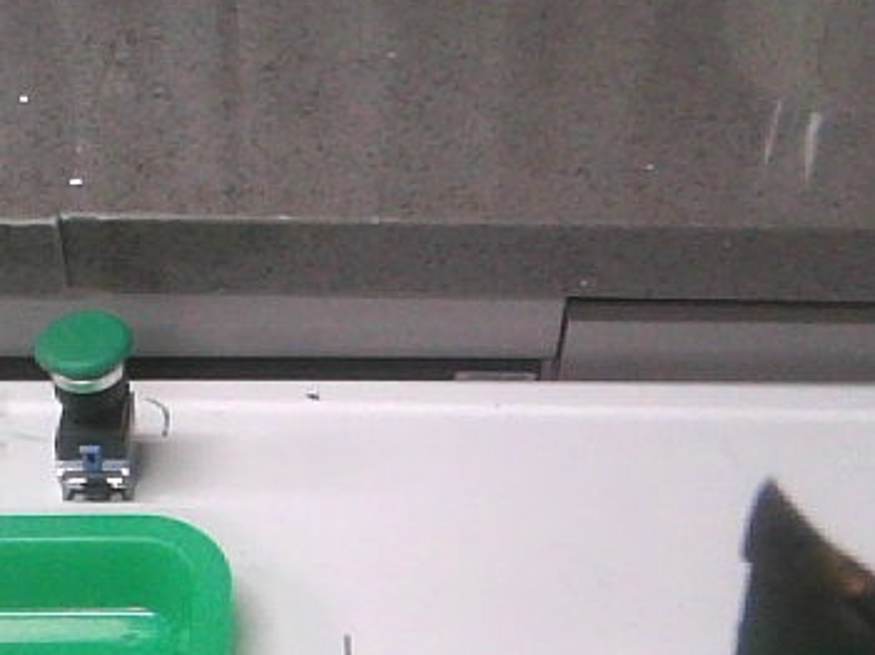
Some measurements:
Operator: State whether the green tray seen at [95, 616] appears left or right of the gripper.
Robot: Left
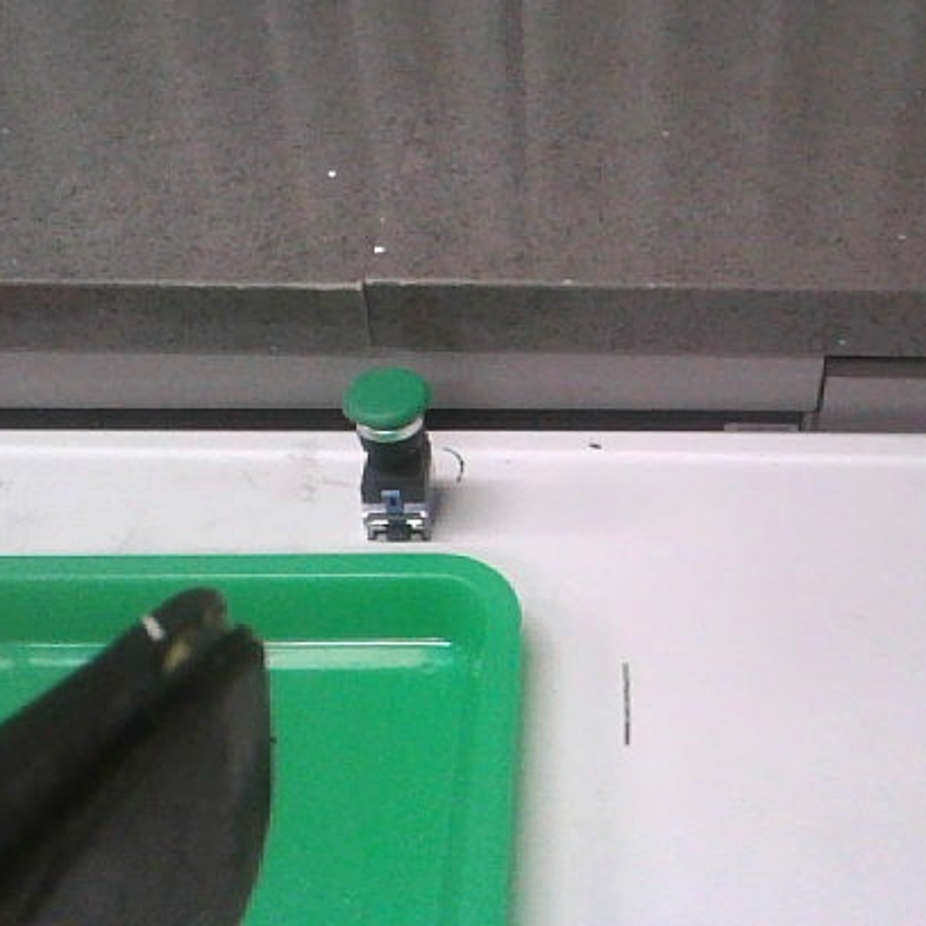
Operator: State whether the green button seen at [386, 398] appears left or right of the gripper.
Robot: Left
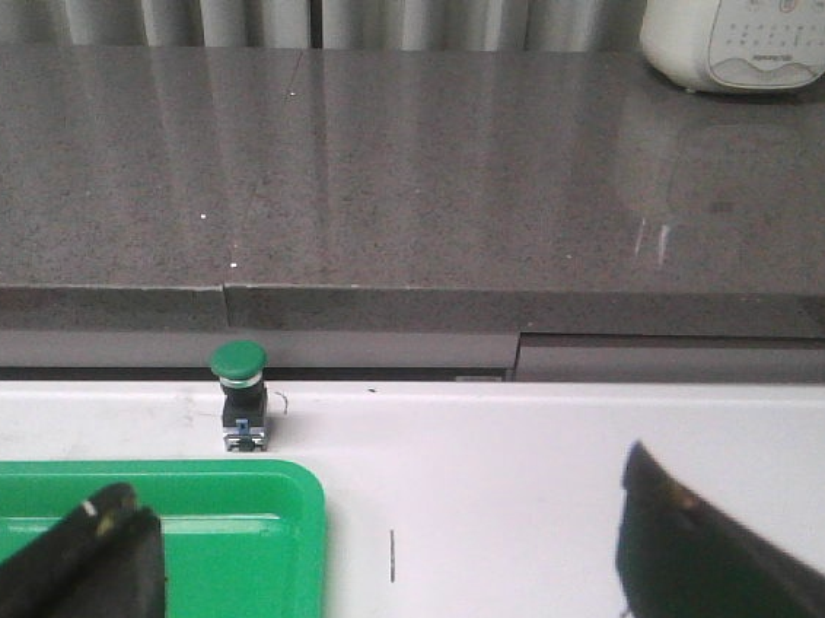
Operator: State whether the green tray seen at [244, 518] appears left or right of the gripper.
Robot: Left
